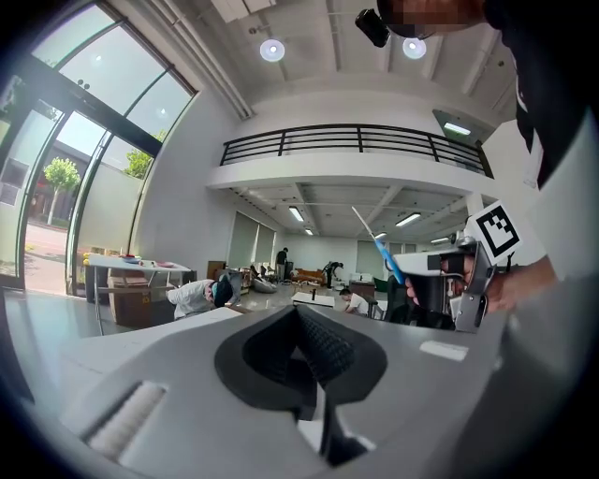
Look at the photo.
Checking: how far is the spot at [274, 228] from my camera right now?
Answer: About 21.3 ft.
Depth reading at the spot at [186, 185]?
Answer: About 7.7 ft.
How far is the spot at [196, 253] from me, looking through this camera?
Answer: About 9.0 ft.
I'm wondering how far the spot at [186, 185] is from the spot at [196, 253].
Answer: About 4.8 ft.
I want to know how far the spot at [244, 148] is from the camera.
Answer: About 9.6 ft.
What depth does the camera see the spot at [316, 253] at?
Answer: About 21.6 ft.
